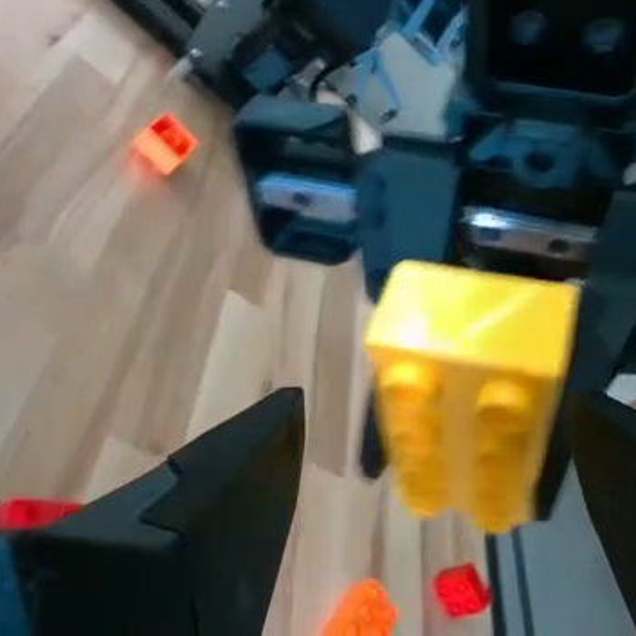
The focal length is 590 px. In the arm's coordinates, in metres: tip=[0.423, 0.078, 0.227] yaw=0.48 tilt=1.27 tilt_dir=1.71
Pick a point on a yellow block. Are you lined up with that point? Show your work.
Yellow block: at (469, 339)
Spot straight below the gripper: (448, 419)
Gap right in the image: about -0.007 m, after correcting for the viewing angle (in raw pixels, the point is right of the landing spot)
Gap up in the image: about 0.009 m
Image right, in the arm's axes = (cos(yaw), sin(yaw)) = (cos(0.48), sin(0.48)) = (0.887, 0.462)
Image up, in the arm's axes = (-sin(yaw), cos(yaw)) = (-0.462, 0.887)
Move = gap right * image right + gap up * image up = -0.007 * (0.887, 0.462) + 0.009 * (-0.462, 0.887) = (-0.010, 0.005) m
Goal = tip + move = (0.423, 0.078) + (-0.010, 0.005) = (0.413, 0.083) m
Length of the move = sqrt((-0.010)^2 + 0.005^2) = 0.011 m
Lined up (within 0.02 m)? 0.011 < 0.02, so yes
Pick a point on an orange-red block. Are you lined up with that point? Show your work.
Orange-red block: at (164, 143)
Spot straight below the gripper: (448, 419)
Gap right in the image: about -0.030 m
Gap up in the image: about 0.317 m
Image right, in the arm's axes = (cos(yaw), sin(yaw)) = (cos(0.48), sin(0.48)) = (0.887, 0.462)
Image up, in the arm's axes = (-sin(yaw), cos(yaw)) = (-0.462, 0.887)
Move = gap right * image right + gap up * image up = -0.030 * (0.887, 0.462) + 0.317 * (-0.462, 0.887) = (-0.173, 0.267) m
Goal = tip + move = (0.423, 0.078) + (-0.173, 0.267) = (0.250, 0.345) m
Length of the move = sqrt((-0.173)^2 + 0.267^2) = 0.318 m
Lined up (within 0.02 m)? 0.318 >= 0.02, so no
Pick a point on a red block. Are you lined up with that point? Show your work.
Red block: at (460, 590)
Spot straight below the gripper: (448, 419)
Gap right in the image: about 0.305 m
Gap up in the image: about 0.099 m, after correcting for the viewing angle (in raw pixels, the point is below the landing spot)
Image right, in the arm's axes = (cos(yaw), sin(yaw)) = (cos(0.48), sin(0.48)) = (0.887, 0.462)
Image up, in the arm's axes = (-sin(yaw), cos(yaw)) = (-0.462, 0.887)
Move = gap right * image right + gap up * image up = 0.305 * (0.887, 0.462) + 0.099 * (-0.462, 0.887) = (0.225, 0.229) m
Goal = tip + move = (0.423, 0.078) + (0.225, 0.229) = (0.648, 0.307) m
Length of the move = sqrt(0.225^2 + 0.229^2) = 0.321 m
Lined up (within 0.02 m)? 0.321 >= 0.02, so no
